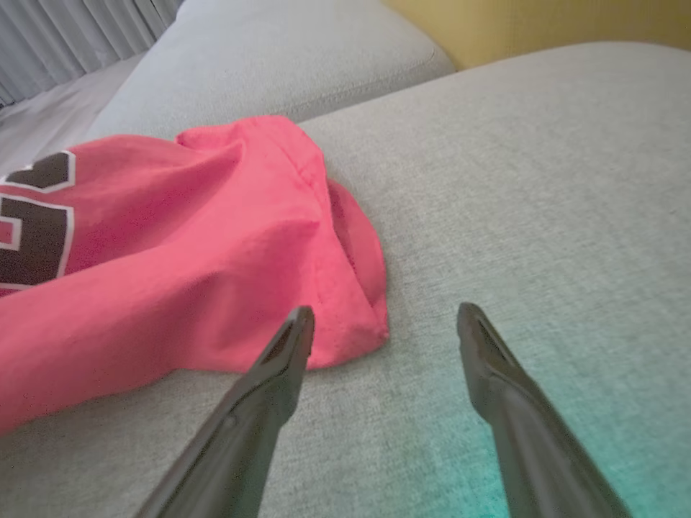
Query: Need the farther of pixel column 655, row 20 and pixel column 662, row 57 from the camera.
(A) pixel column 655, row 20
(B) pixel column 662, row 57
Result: A
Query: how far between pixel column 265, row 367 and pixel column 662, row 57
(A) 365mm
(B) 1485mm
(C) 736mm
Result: A
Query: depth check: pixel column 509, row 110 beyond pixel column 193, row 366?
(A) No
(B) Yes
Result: B
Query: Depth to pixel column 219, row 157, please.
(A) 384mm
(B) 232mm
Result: B
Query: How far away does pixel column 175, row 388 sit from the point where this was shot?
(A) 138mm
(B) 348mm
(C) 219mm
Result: A
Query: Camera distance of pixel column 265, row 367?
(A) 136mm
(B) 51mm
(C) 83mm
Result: C
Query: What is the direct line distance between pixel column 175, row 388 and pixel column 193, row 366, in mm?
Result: 10mm
